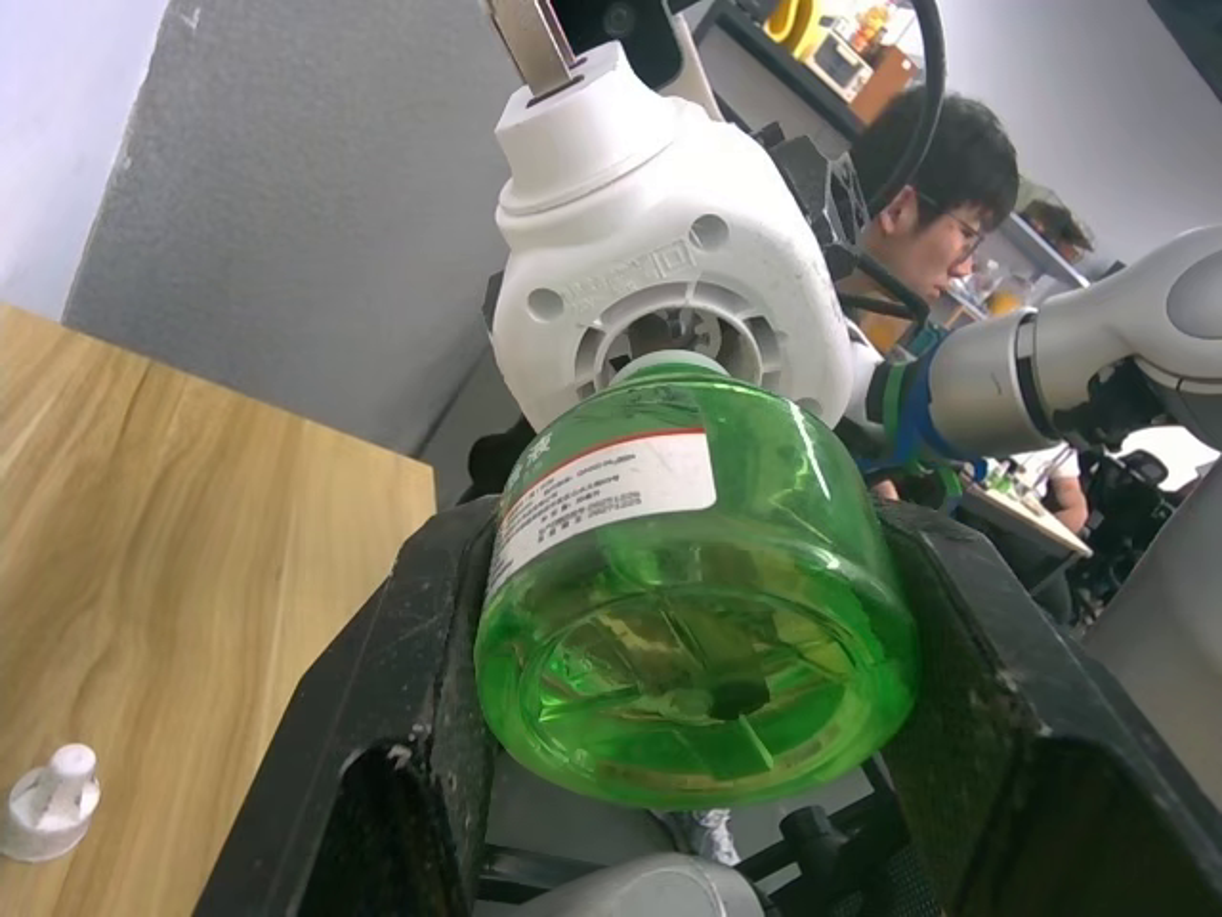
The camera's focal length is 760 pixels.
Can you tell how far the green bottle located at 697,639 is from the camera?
Looks like 0.068 m.
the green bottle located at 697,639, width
Probably around 0.041 m.
